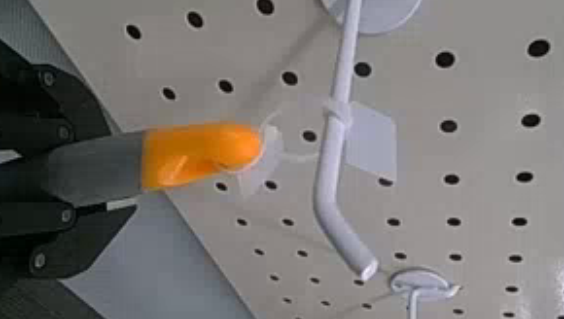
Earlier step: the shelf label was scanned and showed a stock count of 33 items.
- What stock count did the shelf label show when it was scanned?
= The shelf label showed a stock count of 33 items.
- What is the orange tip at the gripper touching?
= A clear, whitish plastic piece
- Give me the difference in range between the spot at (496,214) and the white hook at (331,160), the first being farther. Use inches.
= 4.1
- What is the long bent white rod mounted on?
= A board with holes
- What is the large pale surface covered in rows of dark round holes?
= It is a pegboard.
